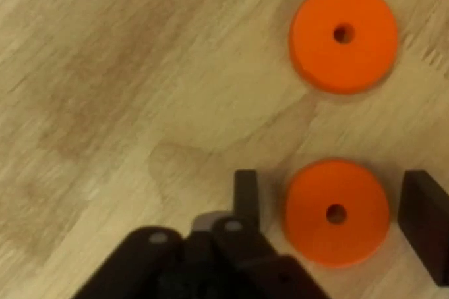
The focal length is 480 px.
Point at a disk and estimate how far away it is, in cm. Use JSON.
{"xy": [354, 217], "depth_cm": 16.1}
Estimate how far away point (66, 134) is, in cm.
17.5
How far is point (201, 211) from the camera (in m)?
0.173
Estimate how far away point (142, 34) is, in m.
0.175
